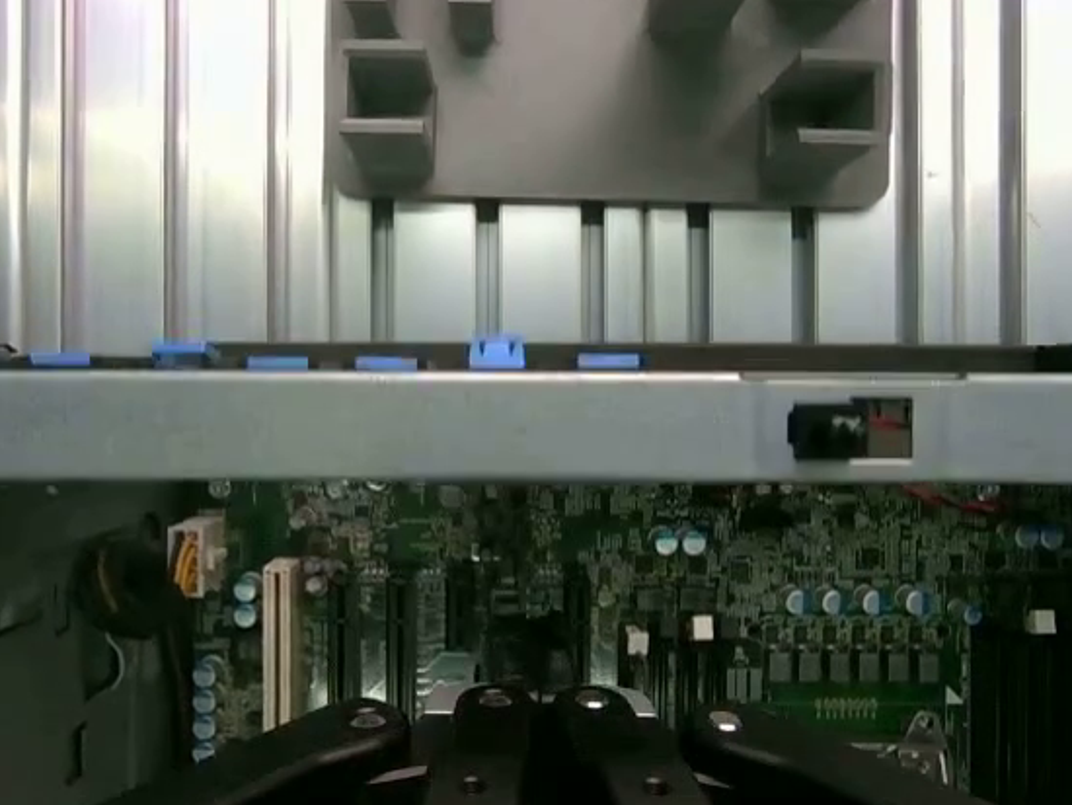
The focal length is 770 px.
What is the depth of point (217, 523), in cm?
26.5
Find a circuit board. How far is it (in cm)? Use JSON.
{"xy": [827, 605], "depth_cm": 26.0}
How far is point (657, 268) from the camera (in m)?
0.291
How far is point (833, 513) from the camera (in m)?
0.269
